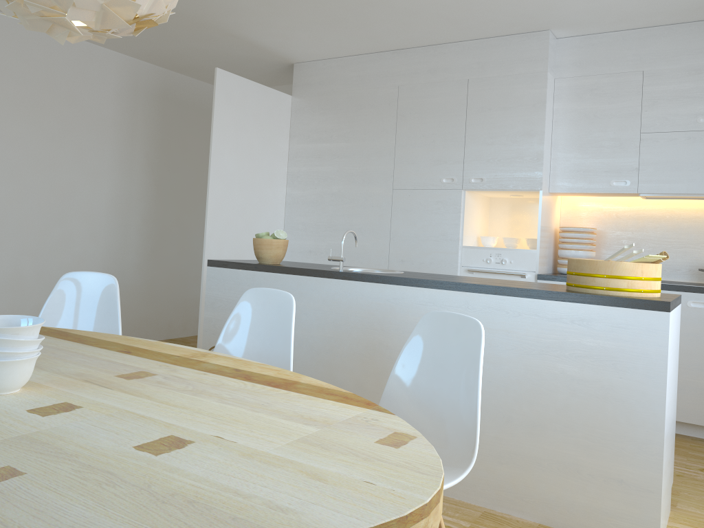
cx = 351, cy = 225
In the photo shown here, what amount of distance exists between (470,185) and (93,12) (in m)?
3.49

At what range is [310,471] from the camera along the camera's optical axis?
39.1 inches

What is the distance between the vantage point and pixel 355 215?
5.15 m

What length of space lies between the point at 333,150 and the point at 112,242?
7.24 feet

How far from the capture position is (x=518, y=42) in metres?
4.48

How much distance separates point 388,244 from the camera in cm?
497

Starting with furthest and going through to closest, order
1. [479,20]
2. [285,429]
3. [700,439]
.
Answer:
[479,20] > [700,439] > [285,429]

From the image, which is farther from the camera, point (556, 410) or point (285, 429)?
point (556, 410)

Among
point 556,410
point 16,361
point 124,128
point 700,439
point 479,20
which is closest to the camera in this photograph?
point 16,361

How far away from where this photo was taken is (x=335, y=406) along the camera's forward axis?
1.39 m

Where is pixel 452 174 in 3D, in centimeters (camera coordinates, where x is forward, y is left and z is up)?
(470, -78, 40)

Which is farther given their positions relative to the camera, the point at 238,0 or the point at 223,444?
the point at 238,0

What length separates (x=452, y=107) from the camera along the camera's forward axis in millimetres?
4732

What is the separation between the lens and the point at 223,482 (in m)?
0.93

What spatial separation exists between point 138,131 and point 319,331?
356 centimetres

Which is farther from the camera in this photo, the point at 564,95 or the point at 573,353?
the point at 564,95

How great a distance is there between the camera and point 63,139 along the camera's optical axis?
5.14 m

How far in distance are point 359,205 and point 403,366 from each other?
126 inches

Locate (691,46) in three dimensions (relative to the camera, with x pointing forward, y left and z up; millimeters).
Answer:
(4061, -2264, 1196)

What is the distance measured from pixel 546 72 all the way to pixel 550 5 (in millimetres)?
552

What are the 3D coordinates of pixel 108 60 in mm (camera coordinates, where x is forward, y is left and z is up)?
(5487, 2192, 1492)

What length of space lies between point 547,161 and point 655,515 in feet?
8.81

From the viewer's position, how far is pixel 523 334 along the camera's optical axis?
8.39 ft
